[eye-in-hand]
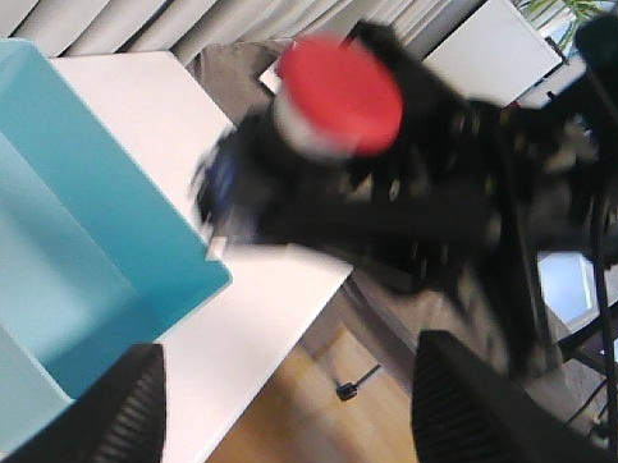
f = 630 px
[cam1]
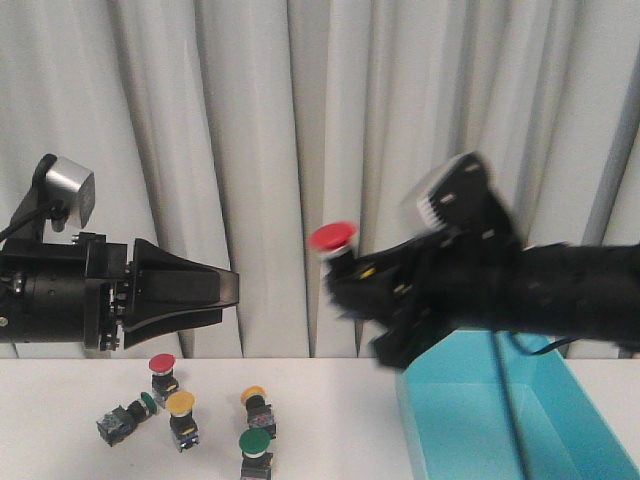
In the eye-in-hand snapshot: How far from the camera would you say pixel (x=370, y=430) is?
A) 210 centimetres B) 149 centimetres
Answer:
A)
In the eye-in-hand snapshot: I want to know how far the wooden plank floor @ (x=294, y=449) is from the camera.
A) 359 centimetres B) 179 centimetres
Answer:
B)
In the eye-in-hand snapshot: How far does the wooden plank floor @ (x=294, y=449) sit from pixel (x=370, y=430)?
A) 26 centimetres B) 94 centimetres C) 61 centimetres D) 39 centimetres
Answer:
D)
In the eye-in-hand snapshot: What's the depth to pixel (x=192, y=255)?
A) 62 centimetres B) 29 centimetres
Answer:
A)
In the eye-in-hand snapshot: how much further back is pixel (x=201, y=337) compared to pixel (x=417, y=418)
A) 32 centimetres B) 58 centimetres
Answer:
B)
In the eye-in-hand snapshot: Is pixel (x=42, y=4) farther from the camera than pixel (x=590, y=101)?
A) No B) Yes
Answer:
B)
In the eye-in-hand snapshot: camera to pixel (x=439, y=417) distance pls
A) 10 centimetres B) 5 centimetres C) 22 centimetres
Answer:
A)
